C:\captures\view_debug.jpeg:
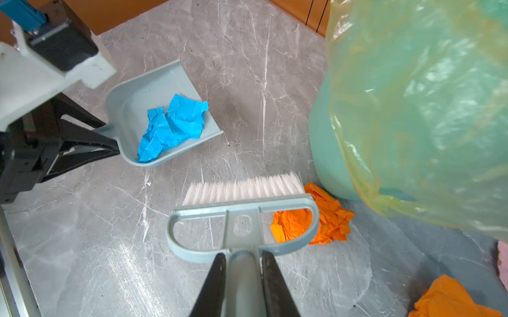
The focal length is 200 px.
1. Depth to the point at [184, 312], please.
271 mm
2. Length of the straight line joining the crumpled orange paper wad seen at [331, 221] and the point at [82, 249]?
379 mm
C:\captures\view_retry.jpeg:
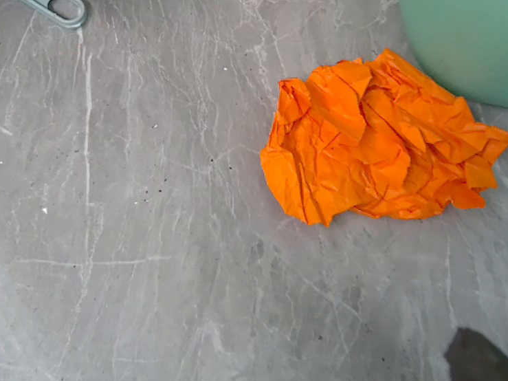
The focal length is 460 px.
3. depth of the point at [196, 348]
234 mm
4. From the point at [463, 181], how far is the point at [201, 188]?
137 mm
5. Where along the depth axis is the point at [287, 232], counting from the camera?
250 mm
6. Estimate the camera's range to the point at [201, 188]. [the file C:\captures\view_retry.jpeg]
251 mm
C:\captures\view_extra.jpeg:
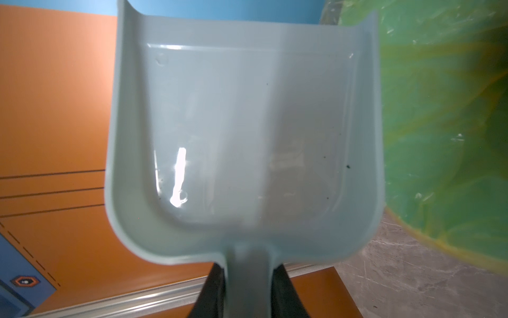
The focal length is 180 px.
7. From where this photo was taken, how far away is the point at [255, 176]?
101 mm
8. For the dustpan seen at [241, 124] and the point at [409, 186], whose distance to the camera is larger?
the point at [409, 186]
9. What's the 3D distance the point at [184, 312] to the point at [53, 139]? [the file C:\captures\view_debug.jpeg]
252 mm
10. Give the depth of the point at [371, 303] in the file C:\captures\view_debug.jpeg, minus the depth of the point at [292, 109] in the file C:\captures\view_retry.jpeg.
40 mm
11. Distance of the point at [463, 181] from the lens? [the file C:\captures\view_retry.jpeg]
254 mm
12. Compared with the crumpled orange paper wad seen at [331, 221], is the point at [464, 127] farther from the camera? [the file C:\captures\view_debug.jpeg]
no
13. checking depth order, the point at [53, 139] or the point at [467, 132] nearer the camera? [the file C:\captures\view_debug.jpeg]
the point at [467, 132]
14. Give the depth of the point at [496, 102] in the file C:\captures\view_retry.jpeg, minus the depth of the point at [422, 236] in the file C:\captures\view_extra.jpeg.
155 mm
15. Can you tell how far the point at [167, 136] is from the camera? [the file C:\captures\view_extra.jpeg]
99 mm
